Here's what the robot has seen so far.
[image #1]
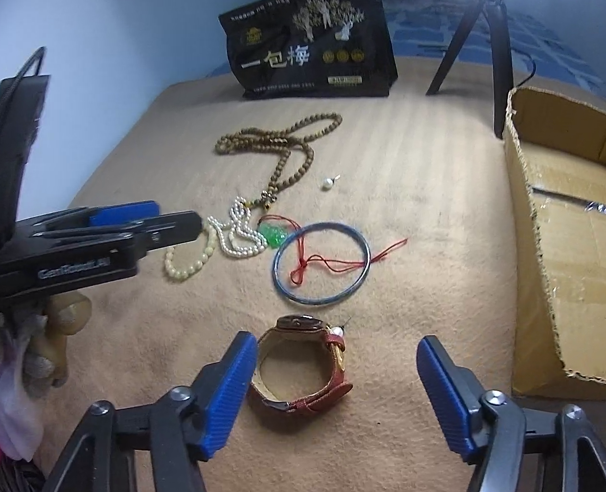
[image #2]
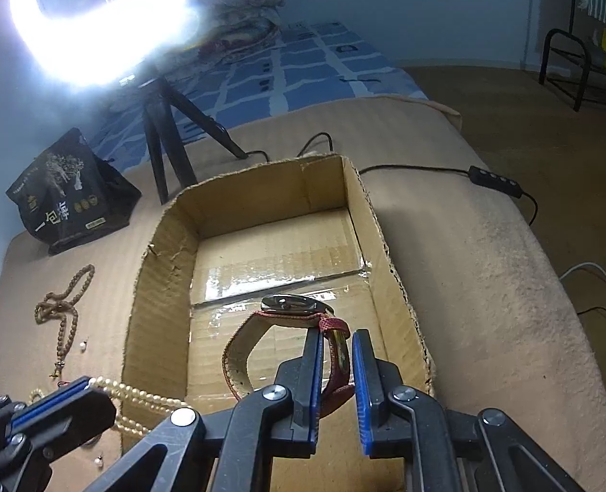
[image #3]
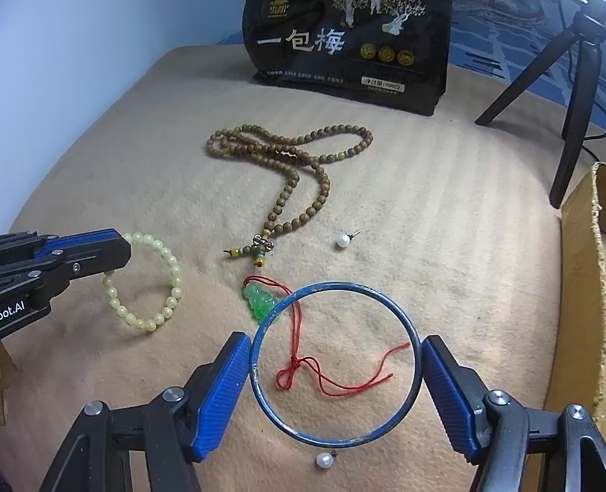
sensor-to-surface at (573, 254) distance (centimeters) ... 13.2
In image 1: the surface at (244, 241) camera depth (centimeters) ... 24.4
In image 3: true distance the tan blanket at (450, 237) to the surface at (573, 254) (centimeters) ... 9.1
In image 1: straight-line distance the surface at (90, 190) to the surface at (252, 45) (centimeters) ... 36.5
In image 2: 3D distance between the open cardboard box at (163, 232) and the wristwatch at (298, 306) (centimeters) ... 17.1
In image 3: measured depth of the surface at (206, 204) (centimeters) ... 23.2
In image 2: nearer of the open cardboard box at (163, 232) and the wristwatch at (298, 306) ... wristwatch
